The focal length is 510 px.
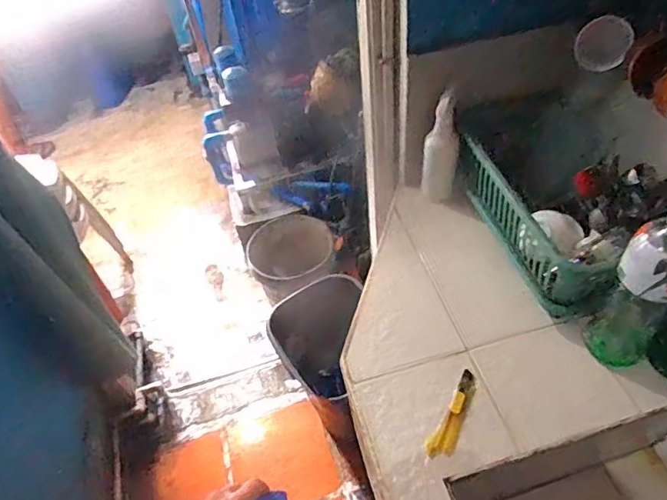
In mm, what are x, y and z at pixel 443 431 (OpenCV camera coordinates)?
(165, 272, 757)

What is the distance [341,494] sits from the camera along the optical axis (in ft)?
4.623

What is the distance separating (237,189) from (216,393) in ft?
2.535

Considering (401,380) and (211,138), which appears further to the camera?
(211,138)

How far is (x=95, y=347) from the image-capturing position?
4.834 feet

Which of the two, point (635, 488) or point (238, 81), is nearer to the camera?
point (635, 488)

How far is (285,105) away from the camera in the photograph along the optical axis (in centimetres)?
185.7

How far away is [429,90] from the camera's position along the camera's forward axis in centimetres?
93.0

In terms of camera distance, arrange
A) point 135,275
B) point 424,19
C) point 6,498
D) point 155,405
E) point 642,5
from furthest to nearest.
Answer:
point 135,275 → point 155,405 → point 6,498 → point 424,19 → point 642,5

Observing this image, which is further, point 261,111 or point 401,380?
point 261,111

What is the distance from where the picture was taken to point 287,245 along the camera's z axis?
1.850m

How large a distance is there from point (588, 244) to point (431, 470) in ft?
1.467

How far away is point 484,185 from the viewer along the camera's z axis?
93.0cm

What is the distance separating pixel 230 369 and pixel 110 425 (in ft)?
1.465

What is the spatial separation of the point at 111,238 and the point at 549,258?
5.877ft

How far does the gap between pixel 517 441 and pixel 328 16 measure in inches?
59.25

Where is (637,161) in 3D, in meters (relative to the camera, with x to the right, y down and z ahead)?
(0.500, -0.145, 0.822)

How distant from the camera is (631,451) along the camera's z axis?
900mm

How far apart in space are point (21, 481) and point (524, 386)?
1.118 m

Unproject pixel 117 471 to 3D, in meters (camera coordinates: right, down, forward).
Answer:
(-0.617, 0.632, 1.463)

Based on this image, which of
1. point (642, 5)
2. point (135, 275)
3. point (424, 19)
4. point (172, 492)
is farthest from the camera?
point (135, 275)

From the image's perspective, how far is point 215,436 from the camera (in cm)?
152.5

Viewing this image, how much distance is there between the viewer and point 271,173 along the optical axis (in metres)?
1.952
